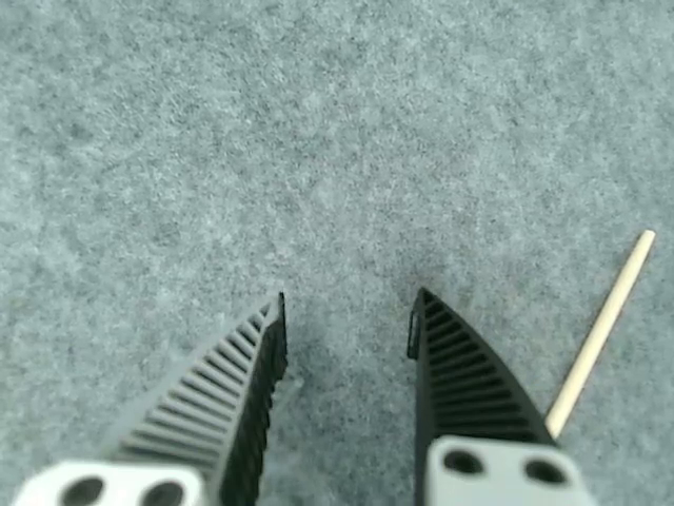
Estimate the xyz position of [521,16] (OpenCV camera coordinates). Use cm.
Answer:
(7.6, -9.7, 19.6)

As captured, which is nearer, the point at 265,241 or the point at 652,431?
the point at 265,241

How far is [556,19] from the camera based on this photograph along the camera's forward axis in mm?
201

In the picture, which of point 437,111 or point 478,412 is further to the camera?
point 437,111

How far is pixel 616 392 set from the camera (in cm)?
18.4

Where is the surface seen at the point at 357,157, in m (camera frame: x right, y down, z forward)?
(0.008, -0.034, 0.167)

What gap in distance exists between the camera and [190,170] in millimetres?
151

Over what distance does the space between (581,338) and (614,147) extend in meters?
0.082

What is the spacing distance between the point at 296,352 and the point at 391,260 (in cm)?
4.5

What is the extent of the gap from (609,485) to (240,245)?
0.162m

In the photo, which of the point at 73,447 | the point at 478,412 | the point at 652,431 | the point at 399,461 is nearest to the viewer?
the point at 478,412

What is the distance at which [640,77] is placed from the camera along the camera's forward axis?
0.210 metres

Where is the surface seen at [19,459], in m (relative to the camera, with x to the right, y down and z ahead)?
(-0.086, 0.056, 0.129)

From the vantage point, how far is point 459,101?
181mm

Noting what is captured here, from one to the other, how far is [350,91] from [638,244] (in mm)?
132

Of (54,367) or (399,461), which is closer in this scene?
(54,367)

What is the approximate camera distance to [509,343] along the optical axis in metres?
0.174

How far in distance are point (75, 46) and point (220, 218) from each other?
0.068 m

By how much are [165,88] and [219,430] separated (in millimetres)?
112

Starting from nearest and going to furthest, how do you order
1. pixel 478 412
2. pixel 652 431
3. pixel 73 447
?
1. pixel 478 412
2. pixel 73 447
3. pixel 652 431

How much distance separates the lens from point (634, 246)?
0.196 meters

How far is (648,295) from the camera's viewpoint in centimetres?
19.5

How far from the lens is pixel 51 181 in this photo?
0.139 metres
